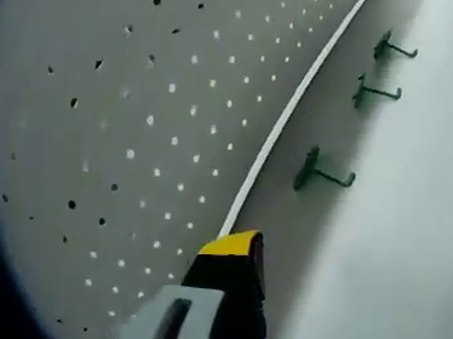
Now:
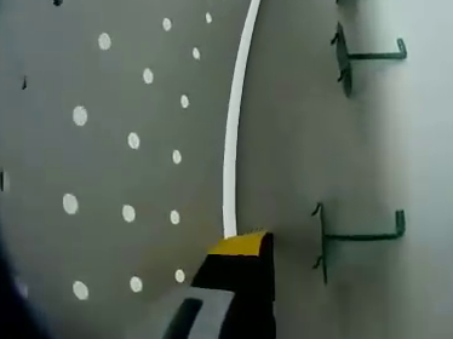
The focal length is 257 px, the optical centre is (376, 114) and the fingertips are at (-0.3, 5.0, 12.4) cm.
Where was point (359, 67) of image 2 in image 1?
[368, 95]
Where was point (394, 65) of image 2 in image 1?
[389, 101]
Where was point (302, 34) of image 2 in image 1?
[342, 74]
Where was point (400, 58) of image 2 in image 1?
[394, 98]
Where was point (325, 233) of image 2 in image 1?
[312, 167]
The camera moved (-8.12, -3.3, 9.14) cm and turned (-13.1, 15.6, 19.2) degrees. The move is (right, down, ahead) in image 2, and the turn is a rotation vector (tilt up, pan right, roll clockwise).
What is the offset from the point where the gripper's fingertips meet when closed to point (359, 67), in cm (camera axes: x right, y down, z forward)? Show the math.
Same point in image 1: (368, 95)
Lens distortion: small
Without the rotation = (368, 95) rotated by (13.1, -15.6, -19.2) degrees = (278, 49)
Shift in x = 278 - 359 = -81 px
Pixels from centre = 278 - 376 = -98 px
Depth = (focal length · move right - pixels from centre · move ahead) / shift = (257 · (-8.12) - (-98) · 9.14) / (-81) = (-2086.84 - (-895.72)) / (-81) = -1191.12 / (-81) = 14.7 cm
Right of the camera = (x - centre x) · depth / focal length = (359 - 376) · 14.7 / 257 = -1.0 cm
Down from the camera = (y - centre y) · depth / focal length = (67 - 114) · 14.7 / 257 = -2.7 cm
Offset = (right, down, depth) - fingertips = (-1.0, -2.7, 14.7) - (-0.3, 5.0, 12.4) = (-0.7, -7.7, 2.3) cm
Between the fingers? no
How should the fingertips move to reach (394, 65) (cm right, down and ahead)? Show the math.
Same point in image 1: (389, 101)
Lens distortion: small
Without the rotation = (389, 101) rotated by (13.1, -15.6, -19.2) degrees = (302, 48)
Shift in x = 302 - 394 = -92 px
Pixels from centre = 302 - 376 = -74 px
Depth = (focal length · move right - pixels from centre · move ahead) / shift = (257 · (-8.12) - (-74) · 9.14) / (-92) = (-2086.84 - (-676.36)) / (-92) = -1410.48 / (-92) = 15.3 cm
Right of the camera = (x - centre x) · depth / focal length = (394 - 376) · 15.3 / 257 = 1.1 cm
Down from the camera = (y - centre y) · depth / focal length = (65 - 114) · 15.3 / 257 = -2.9 cm
Offset = (right, down, depth) - fingertips = (1.1, -2.9, 15.3) - (-0.3, 5.0, 12.4) = (1.4, -7.9, 2.9) cm
Between the fingers? no
